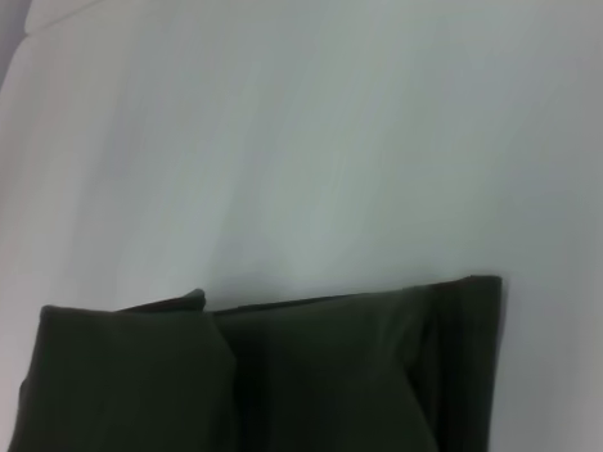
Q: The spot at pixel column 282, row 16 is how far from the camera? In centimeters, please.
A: 53cm
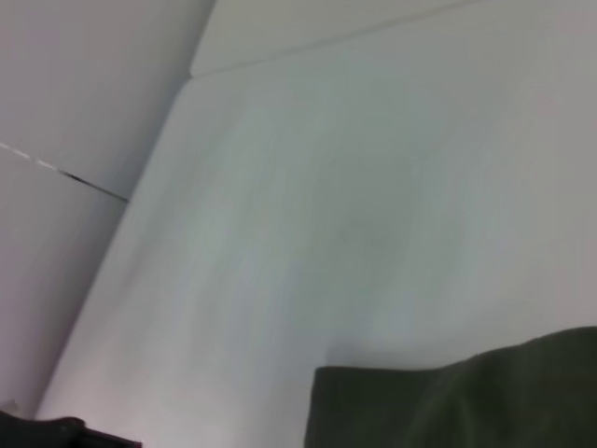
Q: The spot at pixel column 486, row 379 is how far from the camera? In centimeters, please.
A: 31cm
